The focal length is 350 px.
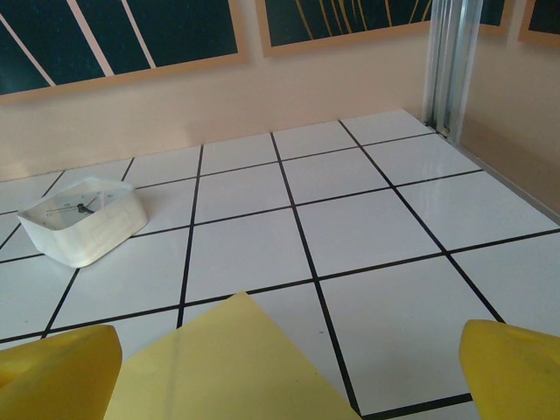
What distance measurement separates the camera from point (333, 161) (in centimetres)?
40.2

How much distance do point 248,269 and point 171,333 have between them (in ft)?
0.244

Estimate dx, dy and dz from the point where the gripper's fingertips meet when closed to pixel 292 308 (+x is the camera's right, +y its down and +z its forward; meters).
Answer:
(0.007, 0.031, 0.145)

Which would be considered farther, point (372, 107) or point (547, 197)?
point (372, 107)

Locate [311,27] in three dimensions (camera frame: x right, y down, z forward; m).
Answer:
(0.041, -0.234, 0.432)

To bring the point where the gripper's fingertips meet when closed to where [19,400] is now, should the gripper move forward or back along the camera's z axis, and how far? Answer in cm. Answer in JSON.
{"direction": "back", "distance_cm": 3.1}

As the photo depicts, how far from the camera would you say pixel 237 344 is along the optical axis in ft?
0.722

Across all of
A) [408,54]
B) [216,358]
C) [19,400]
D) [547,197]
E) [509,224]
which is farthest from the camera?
[408,54]

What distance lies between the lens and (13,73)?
41.7 centimetres

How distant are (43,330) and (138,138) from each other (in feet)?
0.978

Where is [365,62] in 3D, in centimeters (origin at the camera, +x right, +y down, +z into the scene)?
(11.5, -20.4, 46.4)

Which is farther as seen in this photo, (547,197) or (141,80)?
(141,80)

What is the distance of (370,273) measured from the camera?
254mm

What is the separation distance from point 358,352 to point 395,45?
0.410m

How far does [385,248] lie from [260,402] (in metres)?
0.148

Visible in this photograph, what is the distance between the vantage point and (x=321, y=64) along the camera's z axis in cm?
45.8

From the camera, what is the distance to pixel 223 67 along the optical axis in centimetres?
44.4

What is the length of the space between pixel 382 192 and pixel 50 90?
424 mm

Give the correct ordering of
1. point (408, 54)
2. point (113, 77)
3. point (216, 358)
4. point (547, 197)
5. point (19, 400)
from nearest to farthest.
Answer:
point (19, 400), point (216, 358), point (547, 197), point (113, 77), point (408, 54)

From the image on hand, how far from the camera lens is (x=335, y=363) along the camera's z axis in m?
0.201

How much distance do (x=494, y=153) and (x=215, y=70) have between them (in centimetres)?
35.8

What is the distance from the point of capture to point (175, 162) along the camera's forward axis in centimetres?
45.8

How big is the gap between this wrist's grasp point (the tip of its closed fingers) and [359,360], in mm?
126

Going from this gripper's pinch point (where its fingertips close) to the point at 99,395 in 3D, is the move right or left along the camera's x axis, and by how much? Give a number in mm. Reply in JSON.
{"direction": "left", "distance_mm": 47}

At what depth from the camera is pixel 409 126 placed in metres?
0.454

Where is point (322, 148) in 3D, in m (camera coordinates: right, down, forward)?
(0.054, -0.082, 0.434)

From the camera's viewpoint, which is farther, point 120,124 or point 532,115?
point 120,124
